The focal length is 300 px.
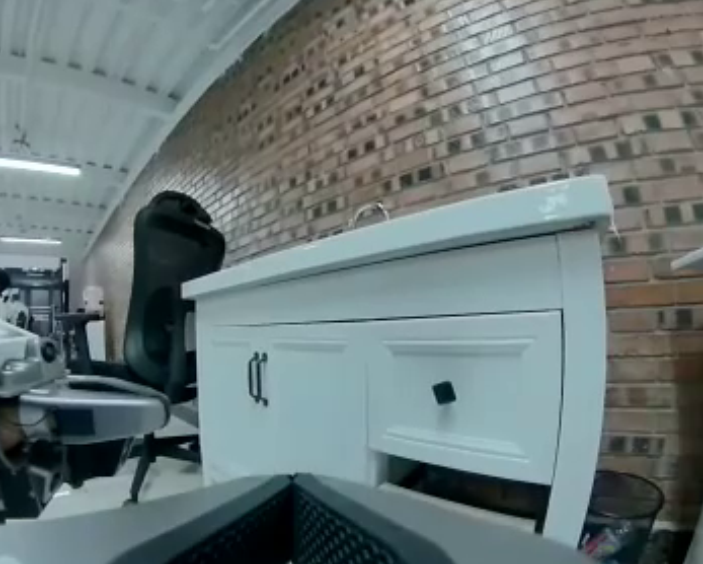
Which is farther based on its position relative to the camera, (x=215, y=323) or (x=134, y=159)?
(x=134, y=159)

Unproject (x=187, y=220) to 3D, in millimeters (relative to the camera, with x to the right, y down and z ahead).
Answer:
(-608, -250, 1048)

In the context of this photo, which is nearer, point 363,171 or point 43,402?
point 43,402

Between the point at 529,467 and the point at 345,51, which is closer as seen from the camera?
the point at 529,467

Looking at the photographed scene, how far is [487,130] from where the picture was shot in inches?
32.80

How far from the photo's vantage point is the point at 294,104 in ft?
4.348

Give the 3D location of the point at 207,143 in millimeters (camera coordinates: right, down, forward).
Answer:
(-925, -966, 1853)

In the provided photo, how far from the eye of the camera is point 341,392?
1.732 ft

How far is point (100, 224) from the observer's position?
11.915 feet

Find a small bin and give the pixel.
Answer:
(627, 526)

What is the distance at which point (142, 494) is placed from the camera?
82.3 centimetres

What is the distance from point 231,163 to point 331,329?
4.845 feet

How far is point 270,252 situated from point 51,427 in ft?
4.207

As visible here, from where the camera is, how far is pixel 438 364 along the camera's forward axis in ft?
1.402

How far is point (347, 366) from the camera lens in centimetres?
52.5

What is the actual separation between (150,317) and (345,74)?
1.206 metres

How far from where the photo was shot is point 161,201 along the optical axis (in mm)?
1000

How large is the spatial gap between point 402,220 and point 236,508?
412 mm
